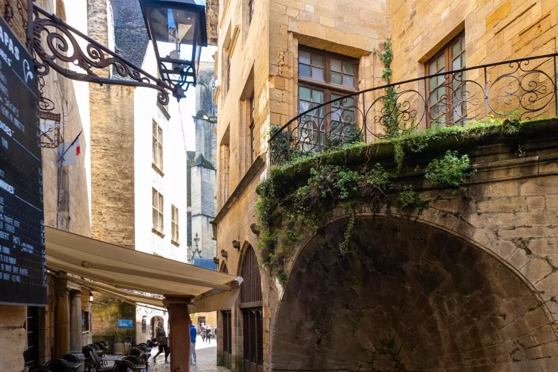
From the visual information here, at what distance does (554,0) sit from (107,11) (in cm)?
1562

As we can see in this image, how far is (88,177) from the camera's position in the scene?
16.2 metres

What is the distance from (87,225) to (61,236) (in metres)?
12.2

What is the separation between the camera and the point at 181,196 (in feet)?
93.4

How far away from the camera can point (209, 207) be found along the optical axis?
42594 mm

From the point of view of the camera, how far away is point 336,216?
7.78 m

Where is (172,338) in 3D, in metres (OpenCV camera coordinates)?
(-1.13, 1.61, 5.49)

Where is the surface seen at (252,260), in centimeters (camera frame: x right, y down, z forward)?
(-58, 165, 1141)

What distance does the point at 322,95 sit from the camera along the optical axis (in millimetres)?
10375

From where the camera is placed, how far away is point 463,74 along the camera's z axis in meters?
8.48

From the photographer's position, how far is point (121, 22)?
955 inches

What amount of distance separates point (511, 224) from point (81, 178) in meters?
11.2

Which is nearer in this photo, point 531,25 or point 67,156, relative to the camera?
point 531,25

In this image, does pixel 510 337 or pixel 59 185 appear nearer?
pixel 510 337

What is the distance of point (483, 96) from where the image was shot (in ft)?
25.4

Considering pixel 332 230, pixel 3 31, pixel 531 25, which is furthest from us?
pixel 332 230

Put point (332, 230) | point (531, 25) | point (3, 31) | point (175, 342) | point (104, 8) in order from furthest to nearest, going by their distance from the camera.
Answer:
point (104, 8), point (332, 230), point (531, 25), point (175, 342), point (3, 31)

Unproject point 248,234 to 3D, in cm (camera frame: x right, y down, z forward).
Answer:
(-65, 105, 1124)

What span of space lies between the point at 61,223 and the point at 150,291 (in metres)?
6.14

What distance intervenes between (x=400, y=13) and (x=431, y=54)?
5.08 ft

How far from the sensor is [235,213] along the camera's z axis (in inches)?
516

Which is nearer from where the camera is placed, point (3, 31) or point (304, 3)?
point (3, 31)

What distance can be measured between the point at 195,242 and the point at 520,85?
122 feet
